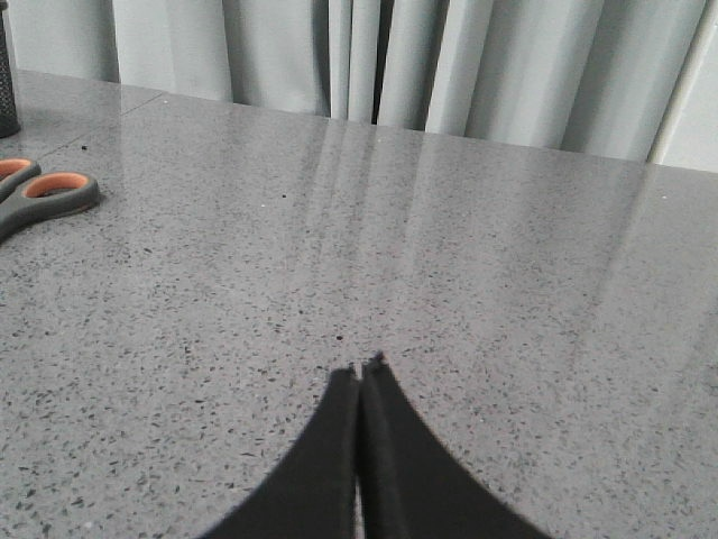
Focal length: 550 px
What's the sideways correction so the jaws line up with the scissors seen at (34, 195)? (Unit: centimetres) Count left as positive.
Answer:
+20
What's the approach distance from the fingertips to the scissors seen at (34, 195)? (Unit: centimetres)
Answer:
24
